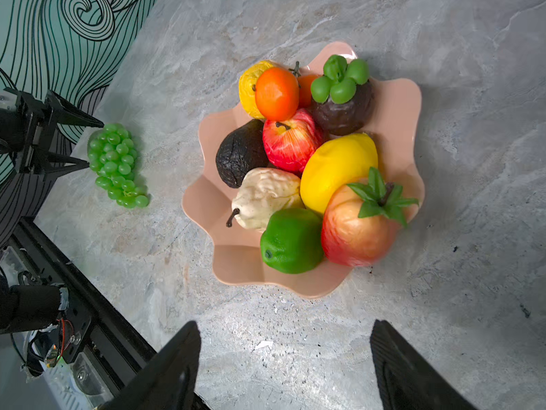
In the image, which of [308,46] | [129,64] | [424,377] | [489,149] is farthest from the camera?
[129,64]

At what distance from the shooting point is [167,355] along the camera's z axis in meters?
0.075

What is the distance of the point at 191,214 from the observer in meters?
0.263

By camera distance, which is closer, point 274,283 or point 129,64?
point 274,283

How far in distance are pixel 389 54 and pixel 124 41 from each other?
68.6cm

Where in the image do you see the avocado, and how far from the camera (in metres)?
[239, 153], 0.245 metres

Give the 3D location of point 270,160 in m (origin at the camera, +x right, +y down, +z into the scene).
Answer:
(-0.001, -0.044, 0.247)

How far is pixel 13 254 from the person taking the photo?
1.757ft

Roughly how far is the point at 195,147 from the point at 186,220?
118mm

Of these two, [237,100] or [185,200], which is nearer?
[185,200]

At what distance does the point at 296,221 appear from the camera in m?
0.187

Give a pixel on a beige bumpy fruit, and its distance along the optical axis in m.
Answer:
(267,198), 0.211 m

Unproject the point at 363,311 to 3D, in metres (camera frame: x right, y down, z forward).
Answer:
(0.088, 0.096, 0.219)

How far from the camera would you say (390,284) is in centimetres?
21.5

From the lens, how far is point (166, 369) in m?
0.071

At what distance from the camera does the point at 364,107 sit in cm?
19.9

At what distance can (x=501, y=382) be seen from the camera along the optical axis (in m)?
0.166

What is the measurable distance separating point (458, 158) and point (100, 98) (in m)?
0.790

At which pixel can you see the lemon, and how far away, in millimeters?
(337,169), 191 millimeters

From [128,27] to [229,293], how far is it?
28.52 inches

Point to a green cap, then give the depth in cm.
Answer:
(341, 101), 19.2 cm

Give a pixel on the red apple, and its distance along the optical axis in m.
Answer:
(288, 145), 0.225 m
